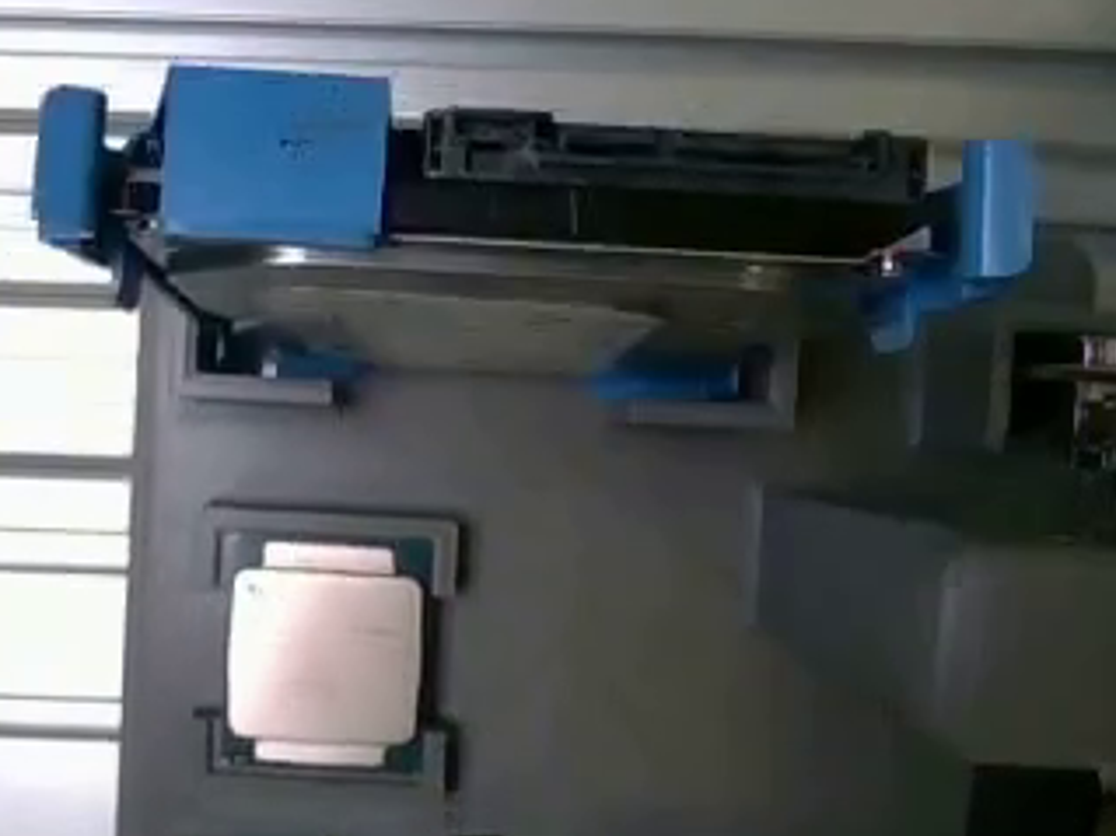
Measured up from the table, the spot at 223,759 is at 19 mm.
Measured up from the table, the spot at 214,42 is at 0 mm.
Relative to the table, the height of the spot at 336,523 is 20 mm.
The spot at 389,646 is 23 mm above the table.
